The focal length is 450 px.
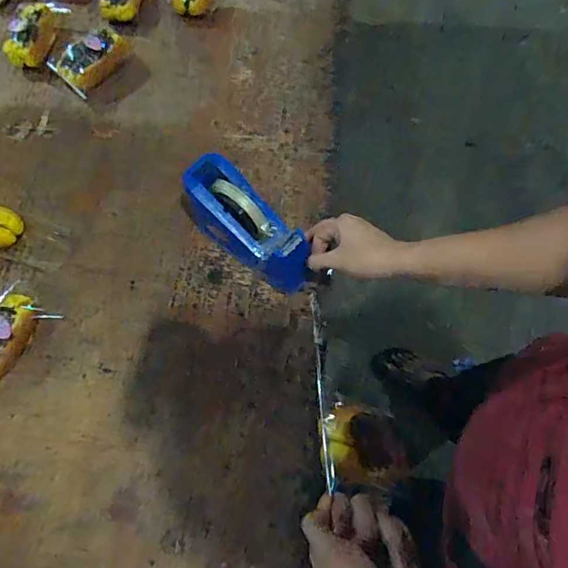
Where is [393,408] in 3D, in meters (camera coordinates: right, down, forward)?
(0.136, 0.156, 0.573)

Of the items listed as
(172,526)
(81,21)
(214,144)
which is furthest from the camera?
(81,21)

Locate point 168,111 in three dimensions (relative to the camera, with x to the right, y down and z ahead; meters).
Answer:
(-0.196, -0.292, 0.754)

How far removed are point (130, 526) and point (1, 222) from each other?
463mm

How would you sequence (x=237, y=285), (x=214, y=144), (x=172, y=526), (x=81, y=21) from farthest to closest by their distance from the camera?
(x=81, y=21)
(x=214, y=144)
(x=237, y=285)
(x=172, y=526)

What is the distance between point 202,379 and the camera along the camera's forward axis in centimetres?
60.0

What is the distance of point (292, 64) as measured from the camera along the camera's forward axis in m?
0.775

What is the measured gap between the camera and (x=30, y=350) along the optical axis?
23.84 inches

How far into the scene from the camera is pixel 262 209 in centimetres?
60.4

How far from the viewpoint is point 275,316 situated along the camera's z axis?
24.62 inches

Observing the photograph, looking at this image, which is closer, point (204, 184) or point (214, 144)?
point (204, 184)

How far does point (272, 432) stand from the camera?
57.4cm

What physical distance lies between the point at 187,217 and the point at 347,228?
0.872ft

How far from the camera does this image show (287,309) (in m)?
0.630

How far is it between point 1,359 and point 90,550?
26.0 cm

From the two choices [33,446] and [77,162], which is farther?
[77,162]

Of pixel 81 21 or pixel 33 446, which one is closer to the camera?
pixel 33 446

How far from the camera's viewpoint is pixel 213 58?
0.790m

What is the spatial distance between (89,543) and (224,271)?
373 millimetres

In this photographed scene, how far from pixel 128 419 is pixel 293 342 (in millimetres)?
236

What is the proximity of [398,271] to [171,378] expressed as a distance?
324 millimetres

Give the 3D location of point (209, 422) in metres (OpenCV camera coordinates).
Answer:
(-0.095, 0.177, 0.583)

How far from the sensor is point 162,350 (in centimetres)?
61.2
